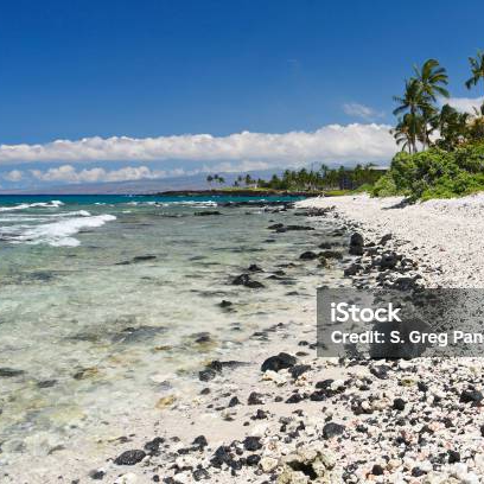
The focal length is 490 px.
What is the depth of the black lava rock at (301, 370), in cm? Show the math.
Edges: (291, 377), (310, 365)
Real span ≈ 36.8 cm
Apparent span = sqrt((310 - 291)^2 + (377 - 365)^2) = 22 px
Distance = focal length * real span / apparent span = 490 * 36.8 / 22 = 819.6 cm
